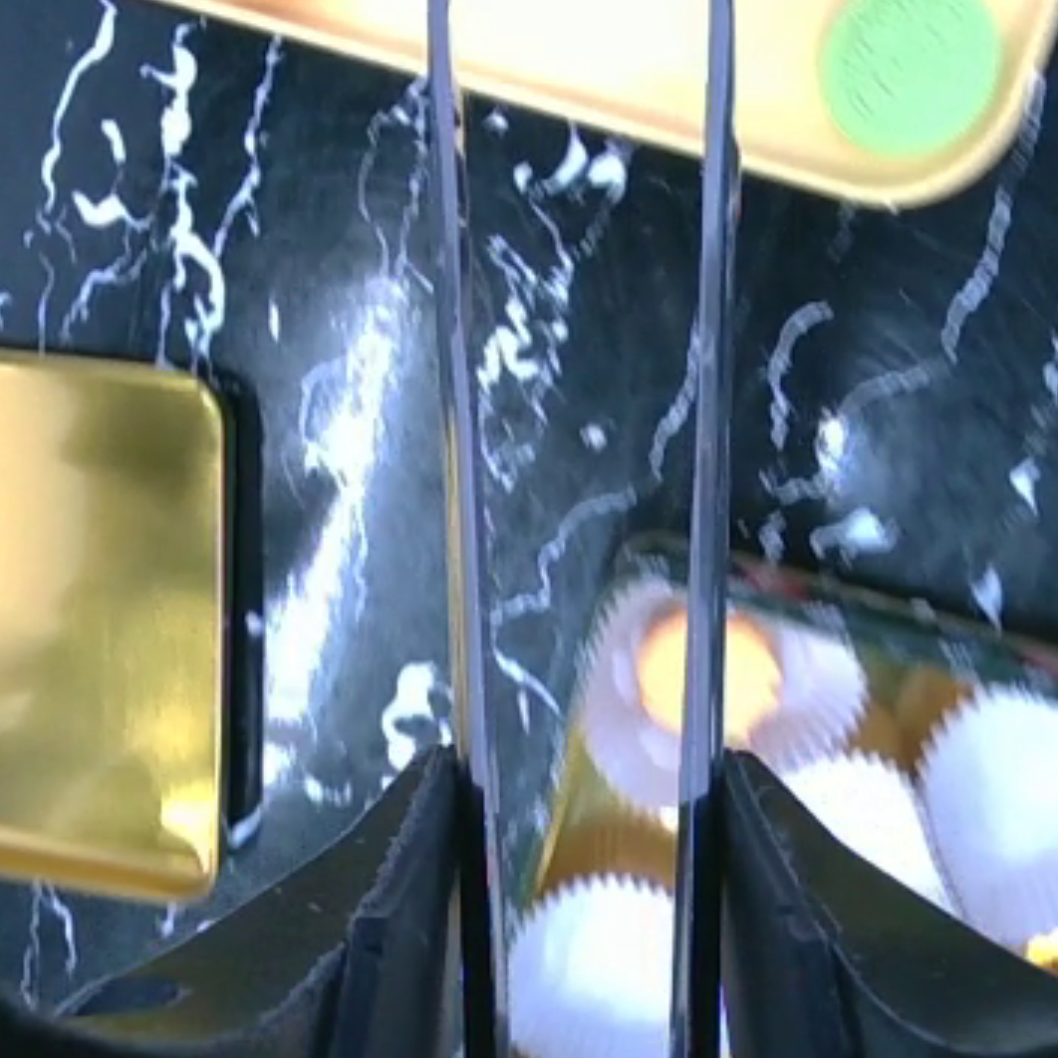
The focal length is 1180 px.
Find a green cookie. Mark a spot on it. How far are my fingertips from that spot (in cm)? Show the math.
Where the fingertips would meet: pixel (589, 775), depth ~ 14.9 cm
Green cookie: pixel (907, 58), depth ~ 29.8 cm
Forward = object depth - fingertip depth = 29.8 - 14.9 = 14.9 cm
Right of the fingertips ~ 8.0 cm
Down from the fingertips ~ -16.4 cm
Total distance = sqrt(forward**2 + right**2 + down**2) = sqrt(14.9**2 + 8.0**2 + (-16.4)**2) = 23.6 cm
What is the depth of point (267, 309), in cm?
34.8
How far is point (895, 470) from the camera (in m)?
0.335
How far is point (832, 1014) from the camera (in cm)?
7.5
